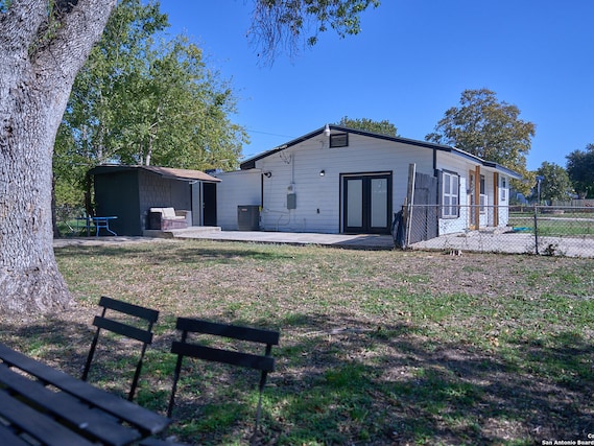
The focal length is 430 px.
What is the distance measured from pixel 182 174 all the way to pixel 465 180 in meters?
10.5

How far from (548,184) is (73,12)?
168ft

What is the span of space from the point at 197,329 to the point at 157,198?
48.3 ft

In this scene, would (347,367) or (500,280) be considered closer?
(347,367)

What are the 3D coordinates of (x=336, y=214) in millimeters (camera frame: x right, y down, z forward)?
(1391, -293, 15170)

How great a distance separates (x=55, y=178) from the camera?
1564 cm

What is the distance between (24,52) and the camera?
502 cm

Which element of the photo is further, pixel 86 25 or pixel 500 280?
pixel 500 280

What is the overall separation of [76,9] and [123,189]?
36.8ft

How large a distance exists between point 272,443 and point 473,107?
120 feet

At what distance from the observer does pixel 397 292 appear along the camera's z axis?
6010 mm

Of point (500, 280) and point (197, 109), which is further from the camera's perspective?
point (197, 109)

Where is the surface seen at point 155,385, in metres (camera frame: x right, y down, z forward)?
(-1.04, 1.19, 3.16)

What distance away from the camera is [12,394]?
2.01m

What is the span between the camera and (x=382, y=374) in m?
3.36

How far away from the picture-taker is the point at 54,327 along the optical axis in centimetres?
453

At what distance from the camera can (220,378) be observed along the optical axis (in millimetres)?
3339

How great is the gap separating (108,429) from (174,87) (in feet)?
61.8

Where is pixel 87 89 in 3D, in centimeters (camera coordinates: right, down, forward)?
(-771, -491, 1591)

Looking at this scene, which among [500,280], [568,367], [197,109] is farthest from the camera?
[197,109]

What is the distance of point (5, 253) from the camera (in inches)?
196

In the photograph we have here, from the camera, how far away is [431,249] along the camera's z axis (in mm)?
10371

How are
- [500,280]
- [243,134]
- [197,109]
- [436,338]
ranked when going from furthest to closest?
1. [243,134]
2. [197,109]
3. [500,280]
4. [436,338]
